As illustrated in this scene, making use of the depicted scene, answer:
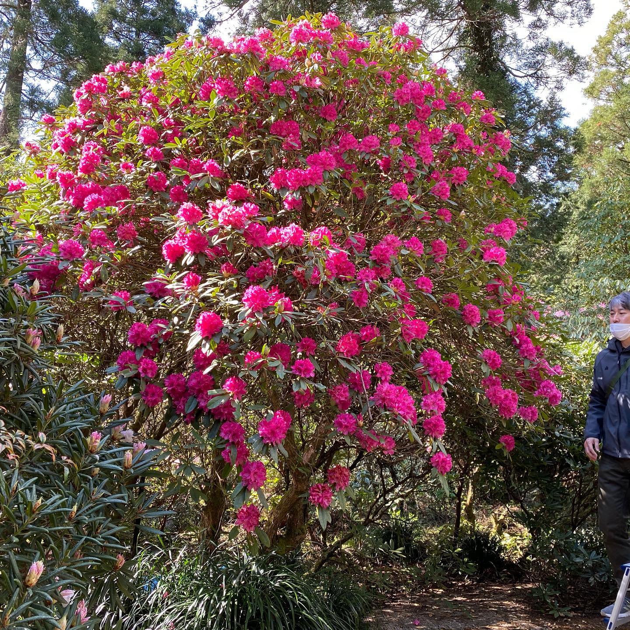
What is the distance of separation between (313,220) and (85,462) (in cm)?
153

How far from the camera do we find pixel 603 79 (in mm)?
19562

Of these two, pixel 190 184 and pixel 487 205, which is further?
pixel 487 205

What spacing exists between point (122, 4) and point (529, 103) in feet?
24.0

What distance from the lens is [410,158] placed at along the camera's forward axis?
8.54 feet

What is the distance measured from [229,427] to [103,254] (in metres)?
0.92

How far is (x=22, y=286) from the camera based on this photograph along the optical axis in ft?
6.63

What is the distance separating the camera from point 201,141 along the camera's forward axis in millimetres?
2633

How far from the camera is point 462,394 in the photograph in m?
3.06

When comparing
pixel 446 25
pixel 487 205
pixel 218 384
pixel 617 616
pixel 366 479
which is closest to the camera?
pixel 218 384

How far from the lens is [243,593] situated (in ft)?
7.84

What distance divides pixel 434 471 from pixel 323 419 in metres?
0.55

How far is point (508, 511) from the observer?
3.54m

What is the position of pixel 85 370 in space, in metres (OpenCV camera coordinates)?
(-1.21, 0.29, 2.83)

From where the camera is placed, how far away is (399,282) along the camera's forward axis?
7.31ft

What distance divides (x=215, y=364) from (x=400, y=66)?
1.94 meters

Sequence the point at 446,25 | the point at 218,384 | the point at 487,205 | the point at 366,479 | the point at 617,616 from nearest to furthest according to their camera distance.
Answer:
the point at 218,384, the point at 617,616, the point at 487,205, the point at 366,479, the point at 446,25

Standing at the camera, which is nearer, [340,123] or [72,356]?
[72,356]

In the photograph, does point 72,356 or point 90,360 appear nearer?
point 72,356

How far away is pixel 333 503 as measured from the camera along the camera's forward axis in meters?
2.24

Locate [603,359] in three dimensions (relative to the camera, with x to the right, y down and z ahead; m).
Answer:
(1.49, 0.23, 2.79)

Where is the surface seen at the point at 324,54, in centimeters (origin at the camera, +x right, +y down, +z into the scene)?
(5, -125, 260)

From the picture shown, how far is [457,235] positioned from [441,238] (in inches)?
3.6
